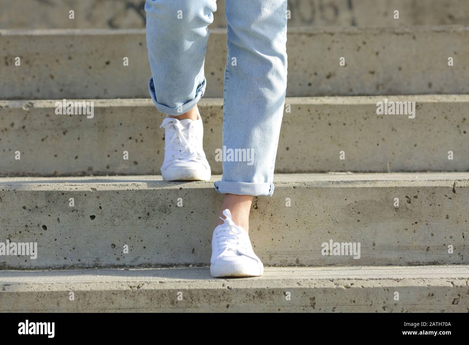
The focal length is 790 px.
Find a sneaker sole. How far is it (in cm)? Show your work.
Location: (236, 271)
Edges: (210, 271), (263, 270)
Apparent size = √((263 − 210)² + (271 − 270)²) = 53 px
True size ≈ 9.8 cm
Depth = focal length × true size ÷ apparent size = 790 × 9.8 ÷ 53 = 146.1 cm
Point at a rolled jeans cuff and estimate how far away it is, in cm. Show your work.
Location: (244, 188)
Edges: (215, 186), (273, 190)
Apparent size = √((273 − 215)² + (190 − 186)²) = 58 px
True size ≈ 11.0 cm
Depth = focal length × true size ÷ apparent size = 790 × 11.0 ÷ 58 = 149.8 cm
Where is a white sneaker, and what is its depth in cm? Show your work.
Location: (184, 151)
Edges: (180, 120), (188, 179)
Apparent size = √((188 − 180)² + (179 − 120)²) = 60 px
True size ≈ 12.4 cm
Depth = focal length × true size ÷ apparent size = 790 × 12.4 ÷ 60 = 163.3 cm
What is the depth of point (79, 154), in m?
1.813
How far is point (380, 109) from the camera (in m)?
1.833
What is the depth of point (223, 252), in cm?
146.3
